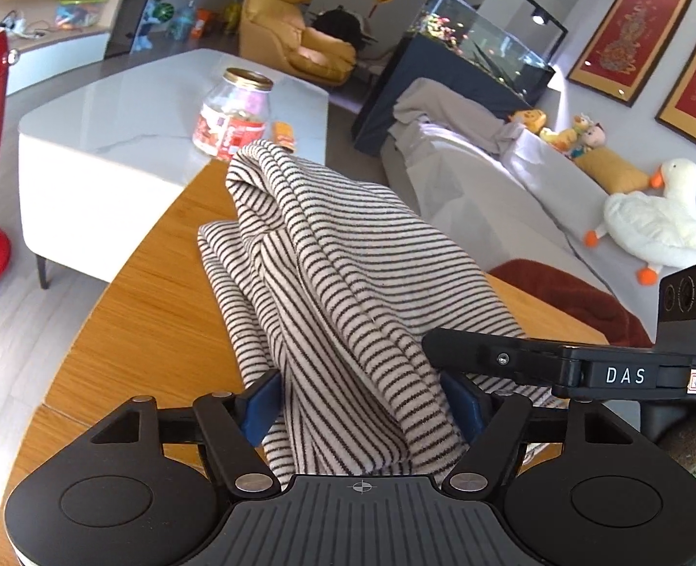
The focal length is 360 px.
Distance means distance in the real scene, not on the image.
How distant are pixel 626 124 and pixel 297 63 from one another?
70.67 inches

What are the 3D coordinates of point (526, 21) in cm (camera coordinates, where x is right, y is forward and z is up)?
(155.5, 232.0, 233.5)

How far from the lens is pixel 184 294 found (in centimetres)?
18.5

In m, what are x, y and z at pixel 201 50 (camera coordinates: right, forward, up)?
(-0.578, 1.124, 0.904)

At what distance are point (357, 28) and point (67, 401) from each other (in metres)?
3.72

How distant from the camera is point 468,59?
1.94 meters

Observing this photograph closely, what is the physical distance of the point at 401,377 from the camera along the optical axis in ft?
0.39

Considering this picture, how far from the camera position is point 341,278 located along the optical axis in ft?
0.44

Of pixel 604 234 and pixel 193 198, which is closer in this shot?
pixel 193 198

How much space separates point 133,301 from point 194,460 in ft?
0.29

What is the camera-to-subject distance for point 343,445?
121 millimetres

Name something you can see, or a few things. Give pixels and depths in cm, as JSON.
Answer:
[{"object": "sofa", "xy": [481, 181], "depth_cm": 118.1}, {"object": "wooden table", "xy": [155, 318], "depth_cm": 16.5}, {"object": "striped garment", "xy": [340, 279], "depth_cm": 13.3}]

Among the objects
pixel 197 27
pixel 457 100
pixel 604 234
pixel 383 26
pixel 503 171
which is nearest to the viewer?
pixel 604 234

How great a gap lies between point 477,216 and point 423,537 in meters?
1.00

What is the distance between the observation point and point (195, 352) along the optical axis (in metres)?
0.16

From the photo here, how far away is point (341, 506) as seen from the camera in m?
0.05

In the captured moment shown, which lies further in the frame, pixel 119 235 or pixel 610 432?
pixel 119 235

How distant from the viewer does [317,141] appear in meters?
0.82
